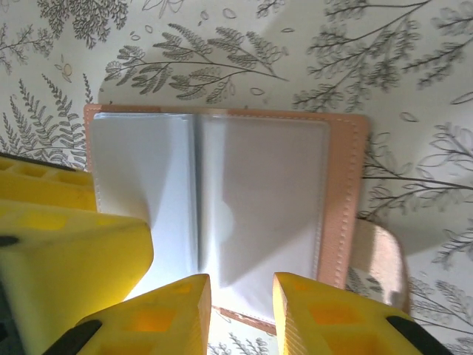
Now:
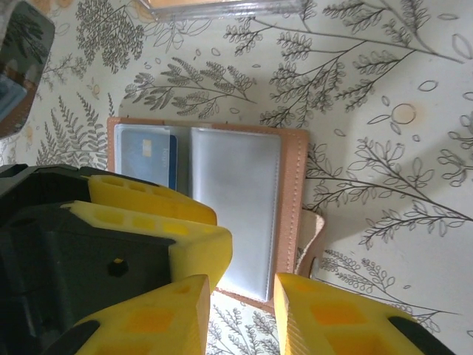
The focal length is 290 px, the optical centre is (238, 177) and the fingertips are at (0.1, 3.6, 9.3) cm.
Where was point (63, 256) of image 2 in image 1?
out of view
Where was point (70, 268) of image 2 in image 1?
out of view
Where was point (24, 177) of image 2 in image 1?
out of view
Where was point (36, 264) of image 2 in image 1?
out of view
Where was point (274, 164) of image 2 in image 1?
[318, 160]
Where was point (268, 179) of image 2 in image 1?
[311, 180]
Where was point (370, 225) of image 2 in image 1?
[450, 238]
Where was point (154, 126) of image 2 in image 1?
[146, 114]
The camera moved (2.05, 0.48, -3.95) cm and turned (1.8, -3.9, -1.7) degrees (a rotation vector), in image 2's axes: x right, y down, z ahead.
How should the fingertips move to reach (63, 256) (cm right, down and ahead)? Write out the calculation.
In image 1: out of view, so can't triangulate
Depth ≈ 8.0 cm
Right of the camera = (x − centre x) × depth ÷ focal length = (63 − 238) × 8.0 ÷ 290 = -4.8 cm
Down from the camera = (y − centre y) × depth ÷ focal length = (256 − 177) × 8.0 ÷ 290 = 2.2 cm
Offset = (right, down, depth) − fingertips = (-4.8, 2.2, 8.0) − (0.1, 3.6, 9.3) = (-4.9, -1.4, -1.3) cm
Would the fingertips close on that exact spot? no
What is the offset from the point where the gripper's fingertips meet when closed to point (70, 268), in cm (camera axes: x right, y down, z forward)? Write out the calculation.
In image 1: out of view, so can't triangulate
Depth ≈ 8.1 cm
Right of the camera = (x − centre x) × depth ÷ focal length = (70 − 238) × 8.1 ÷ 290 = -4.7 cm
Down from the camera = (y − centre y) × depth ÷ focal length = (268 − 177) × 8.1 ÷ 290 = 2.5 cm
Offset = (right, down, depth) − fingertips = (-4.7, 2.5, 8.1) − (0.1, 3.6, 9.3) = (-4.8, -1.1, -1.2) cm
Would the fingertips close on that exact spot? maybe
